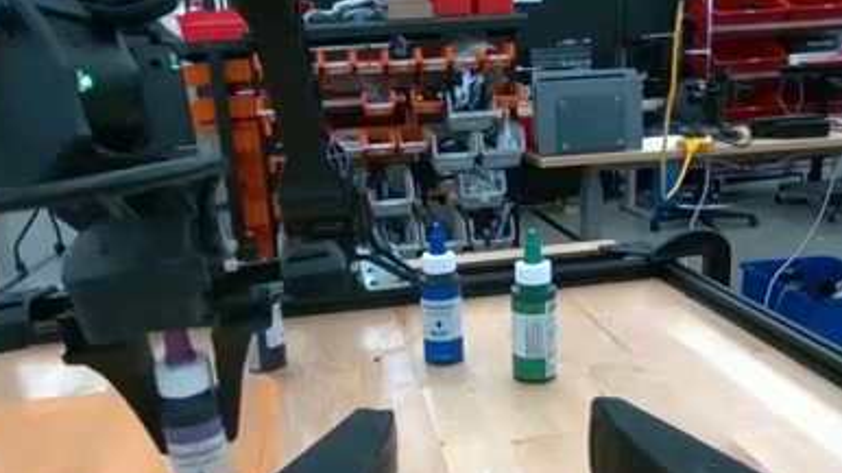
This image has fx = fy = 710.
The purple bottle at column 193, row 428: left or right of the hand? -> From what I can see, left.
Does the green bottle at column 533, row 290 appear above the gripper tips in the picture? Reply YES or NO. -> YES.
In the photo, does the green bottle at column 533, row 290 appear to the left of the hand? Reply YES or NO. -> NO
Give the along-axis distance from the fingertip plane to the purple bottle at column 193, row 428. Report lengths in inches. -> That'd be 8 inches.
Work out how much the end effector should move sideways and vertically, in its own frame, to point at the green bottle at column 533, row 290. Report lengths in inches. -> Move the gripper 3 inches to the right and 5 inches down.
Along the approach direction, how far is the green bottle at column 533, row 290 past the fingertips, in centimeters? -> Close to 40 centimeters.
